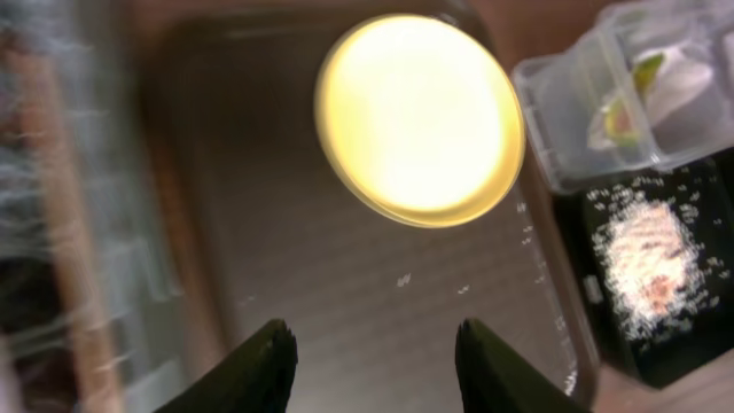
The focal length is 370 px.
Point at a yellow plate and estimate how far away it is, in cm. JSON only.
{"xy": [419, 118], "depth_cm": 32.9}
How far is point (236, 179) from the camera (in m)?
0.279
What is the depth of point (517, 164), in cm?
33.0
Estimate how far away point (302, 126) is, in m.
0.299
